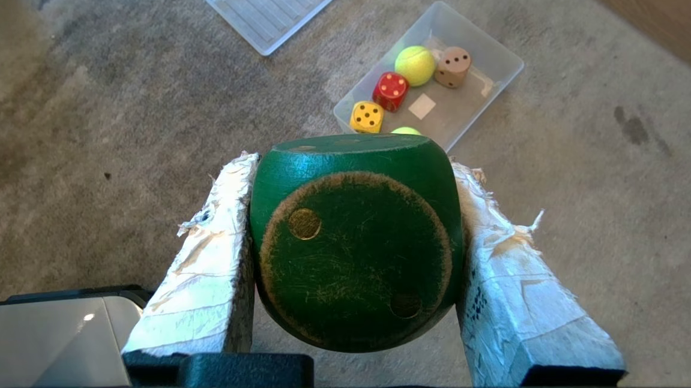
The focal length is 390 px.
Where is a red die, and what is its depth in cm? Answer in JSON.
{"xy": [391, 88], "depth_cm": 62.7}
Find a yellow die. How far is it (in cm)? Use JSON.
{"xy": [367, 111], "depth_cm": 62.4}
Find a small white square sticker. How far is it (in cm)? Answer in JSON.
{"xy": [424, 105], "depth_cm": 67.1}
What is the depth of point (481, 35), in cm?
61.7
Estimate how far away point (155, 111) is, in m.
0.704
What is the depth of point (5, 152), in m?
0.706
